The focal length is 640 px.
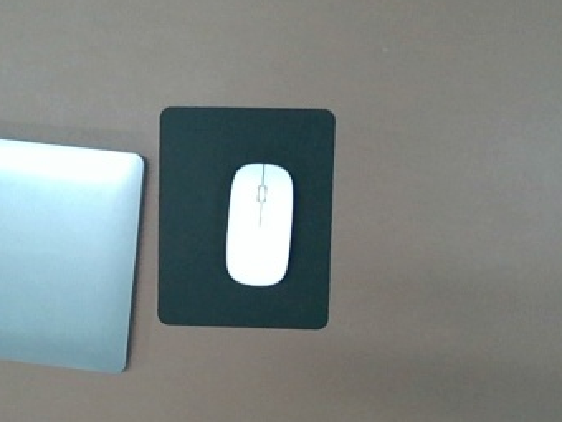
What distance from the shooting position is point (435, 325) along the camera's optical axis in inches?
24.36

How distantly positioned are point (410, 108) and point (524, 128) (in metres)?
0.11

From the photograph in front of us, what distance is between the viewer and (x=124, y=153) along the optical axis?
0.59 meters

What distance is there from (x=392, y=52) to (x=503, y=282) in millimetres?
240

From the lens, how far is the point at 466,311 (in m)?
0.62

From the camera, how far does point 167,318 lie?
0.61m

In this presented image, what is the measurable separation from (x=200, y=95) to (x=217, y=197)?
0.10 metres

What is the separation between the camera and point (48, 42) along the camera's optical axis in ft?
1.95

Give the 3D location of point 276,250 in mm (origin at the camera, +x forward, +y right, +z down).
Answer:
(598, -4, 37)

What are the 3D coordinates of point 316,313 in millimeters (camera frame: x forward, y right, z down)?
(614, 33, 99)

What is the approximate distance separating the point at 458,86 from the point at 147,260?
333 millimetres

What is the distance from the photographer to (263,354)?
0.61 metres

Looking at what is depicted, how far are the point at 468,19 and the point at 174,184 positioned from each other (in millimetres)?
311

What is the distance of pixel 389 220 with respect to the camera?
24.10 inches

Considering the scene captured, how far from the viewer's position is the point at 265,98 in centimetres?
60.2

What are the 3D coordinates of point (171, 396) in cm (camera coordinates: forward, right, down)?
(61.4, -10.8, 18.1)

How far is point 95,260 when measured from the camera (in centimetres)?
59.8

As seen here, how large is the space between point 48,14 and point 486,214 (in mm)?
451
